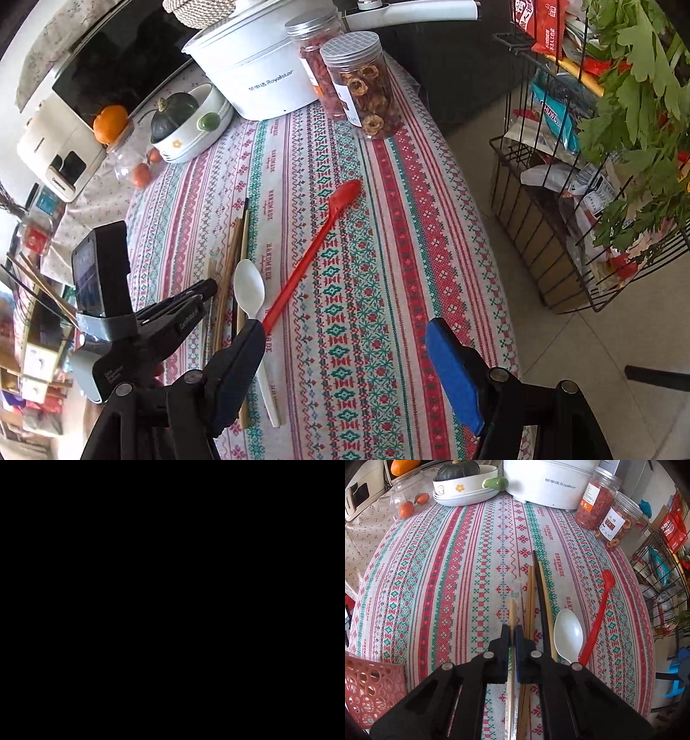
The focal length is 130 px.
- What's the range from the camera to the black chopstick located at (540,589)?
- Roughly 15.3 cm.
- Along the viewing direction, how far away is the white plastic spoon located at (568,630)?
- The depth is 12.5 cm.
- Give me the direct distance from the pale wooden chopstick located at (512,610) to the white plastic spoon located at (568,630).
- approx 6.2 cm
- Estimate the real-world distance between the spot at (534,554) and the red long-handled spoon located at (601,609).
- 12.1 cm
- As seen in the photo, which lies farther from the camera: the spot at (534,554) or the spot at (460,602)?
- Farther: the spot at (534,554)
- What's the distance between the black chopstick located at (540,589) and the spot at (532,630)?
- About 5.0 cm, straight-line.
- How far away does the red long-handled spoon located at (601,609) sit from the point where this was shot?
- The camera is 14.8 cm from the red long-handled spoon located at (601,609).
